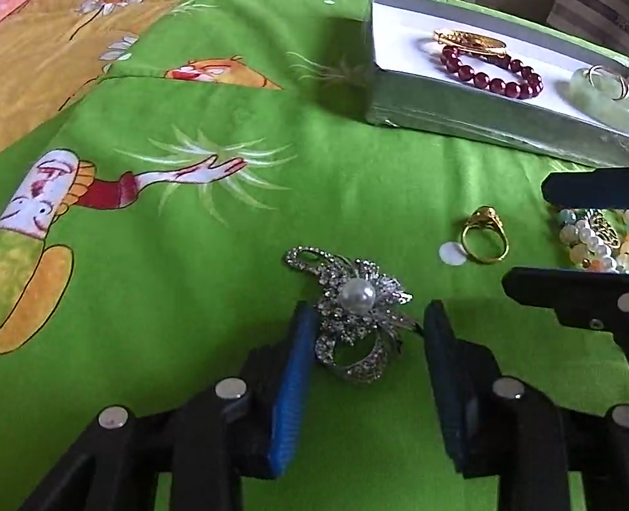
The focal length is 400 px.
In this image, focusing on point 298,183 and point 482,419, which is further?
point 298,183

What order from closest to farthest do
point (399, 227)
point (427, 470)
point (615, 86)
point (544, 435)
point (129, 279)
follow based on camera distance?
point (544, 435), point (427, 470), point (129, 279), point (399, 227), point (615, 86)

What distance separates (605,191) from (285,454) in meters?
0.153

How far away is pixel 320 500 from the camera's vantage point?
100 mm

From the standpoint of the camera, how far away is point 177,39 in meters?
0.251

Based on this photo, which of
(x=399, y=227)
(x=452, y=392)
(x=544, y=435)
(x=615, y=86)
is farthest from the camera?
(x=615, y=86)

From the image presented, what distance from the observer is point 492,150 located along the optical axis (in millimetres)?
201

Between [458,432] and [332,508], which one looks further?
[332,508]

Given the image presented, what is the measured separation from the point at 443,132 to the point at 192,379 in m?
0.172

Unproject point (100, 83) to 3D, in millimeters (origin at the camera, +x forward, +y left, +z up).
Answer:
(214, 141, 104)

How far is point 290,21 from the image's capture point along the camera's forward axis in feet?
0.927

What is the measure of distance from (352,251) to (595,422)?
106mm

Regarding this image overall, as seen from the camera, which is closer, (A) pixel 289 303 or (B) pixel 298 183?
(A) pixel 289 303

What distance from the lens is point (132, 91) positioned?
207 mm

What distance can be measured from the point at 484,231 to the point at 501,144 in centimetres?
7.1

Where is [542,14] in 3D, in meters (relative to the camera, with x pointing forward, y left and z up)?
(0.910, -0.676, 0.727)

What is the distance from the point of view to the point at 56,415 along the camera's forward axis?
0.104 meters

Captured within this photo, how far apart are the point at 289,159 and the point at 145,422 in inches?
5.29

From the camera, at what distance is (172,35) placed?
255 mm

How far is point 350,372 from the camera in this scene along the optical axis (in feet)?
0.405

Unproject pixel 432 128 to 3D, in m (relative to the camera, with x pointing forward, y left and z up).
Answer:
(0.199, -0.062, 0.067)

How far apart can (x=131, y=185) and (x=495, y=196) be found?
0.170 m

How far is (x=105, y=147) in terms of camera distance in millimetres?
177
